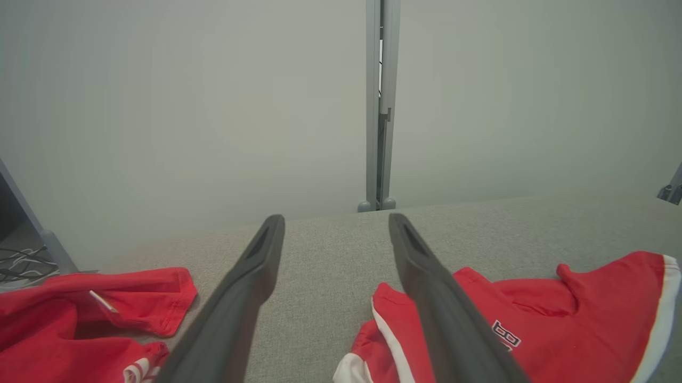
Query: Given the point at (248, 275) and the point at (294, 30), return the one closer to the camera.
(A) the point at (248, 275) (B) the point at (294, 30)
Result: (A)
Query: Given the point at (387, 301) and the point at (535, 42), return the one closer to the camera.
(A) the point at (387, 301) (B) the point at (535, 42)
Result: (A)
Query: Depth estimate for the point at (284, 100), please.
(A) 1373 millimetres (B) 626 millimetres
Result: (B)
